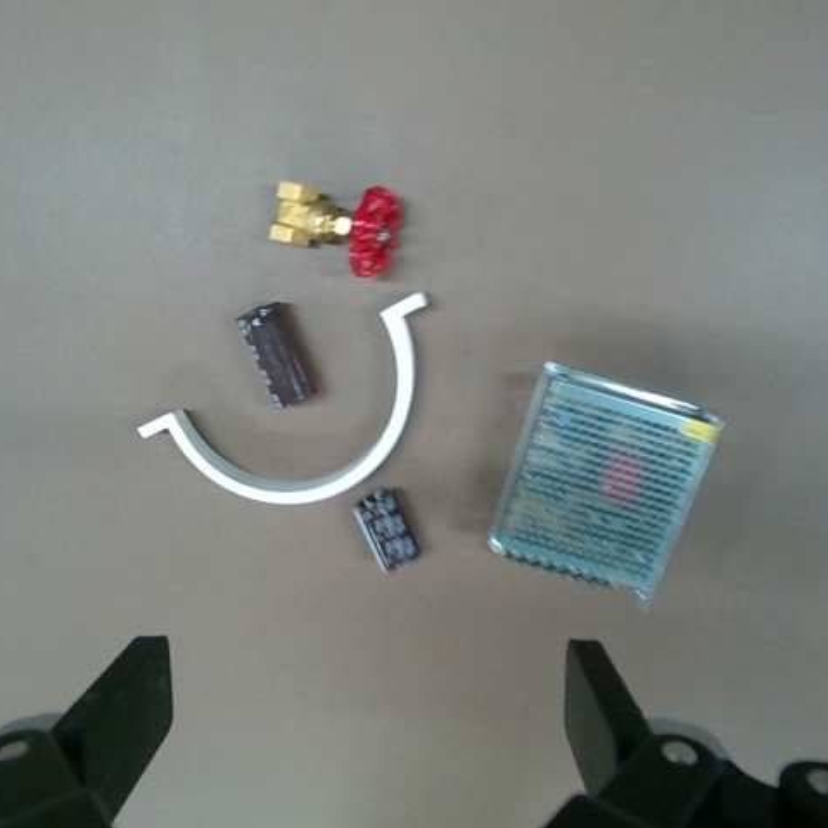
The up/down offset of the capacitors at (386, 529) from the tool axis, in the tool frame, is 1.2 in down.
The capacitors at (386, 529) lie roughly 10.5 in from the fingertips.
